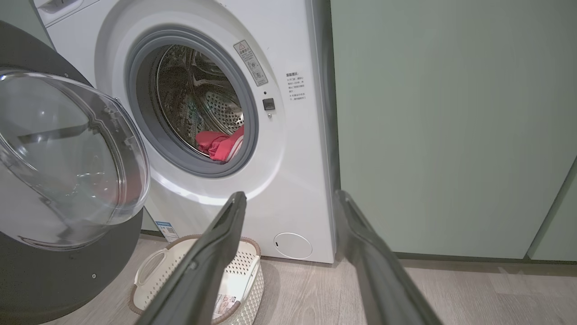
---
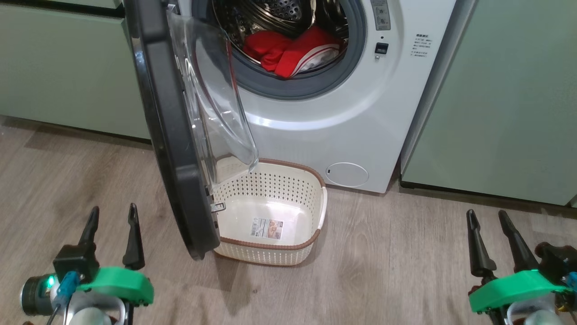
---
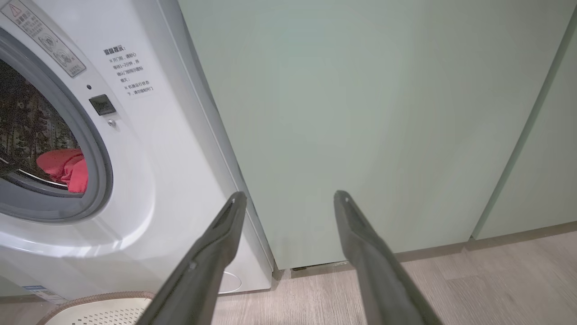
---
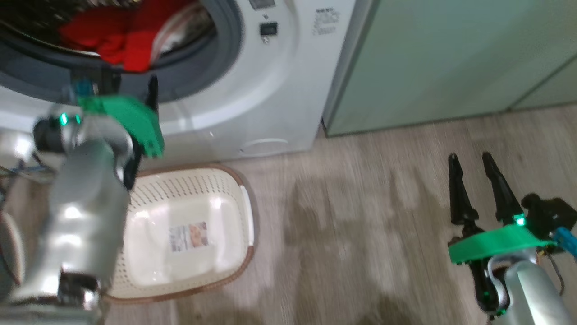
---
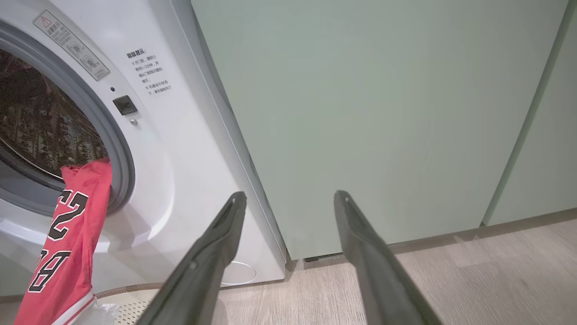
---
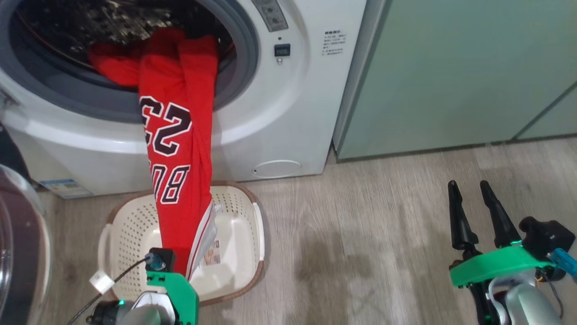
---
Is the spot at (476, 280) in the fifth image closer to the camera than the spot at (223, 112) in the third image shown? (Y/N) N.
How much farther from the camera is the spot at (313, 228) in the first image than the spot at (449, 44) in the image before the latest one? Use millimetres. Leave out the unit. 336
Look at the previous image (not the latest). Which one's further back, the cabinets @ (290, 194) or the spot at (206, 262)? cabinets @ (290, 194)
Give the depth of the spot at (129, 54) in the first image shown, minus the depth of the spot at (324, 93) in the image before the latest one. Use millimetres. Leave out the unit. 191
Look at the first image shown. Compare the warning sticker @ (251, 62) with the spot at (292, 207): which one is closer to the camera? warning sticker @ (251, 62)
